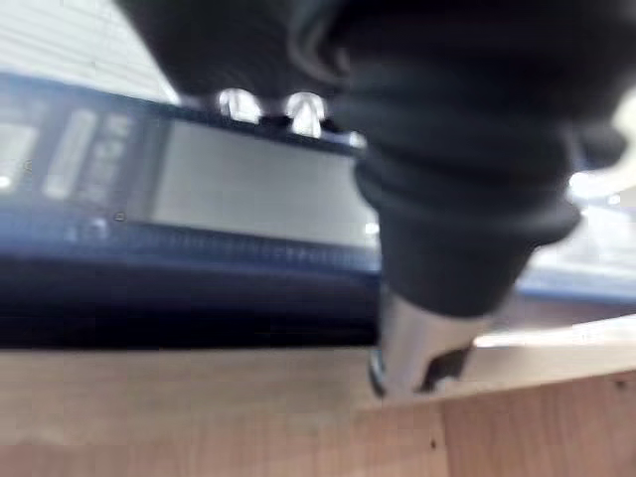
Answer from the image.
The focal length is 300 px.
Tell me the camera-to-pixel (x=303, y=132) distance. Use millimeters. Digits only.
90
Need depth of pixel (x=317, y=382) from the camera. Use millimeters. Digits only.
81
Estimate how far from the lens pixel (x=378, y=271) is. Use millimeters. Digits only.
76
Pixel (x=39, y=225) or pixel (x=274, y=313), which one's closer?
pixel (x=39, y=225)
